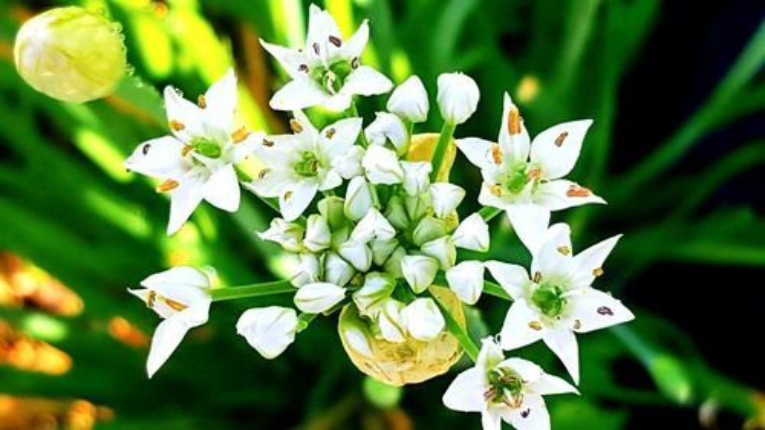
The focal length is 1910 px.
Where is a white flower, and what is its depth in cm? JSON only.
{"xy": [198, 152], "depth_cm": 15.2}
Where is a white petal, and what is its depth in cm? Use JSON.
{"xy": [513, 141], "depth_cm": 15.2}
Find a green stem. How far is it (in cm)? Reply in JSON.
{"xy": [251, 289], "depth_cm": 14.5}
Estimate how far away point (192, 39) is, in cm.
19.1
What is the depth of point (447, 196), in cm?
14.5
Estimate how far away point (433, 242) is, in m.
0.145
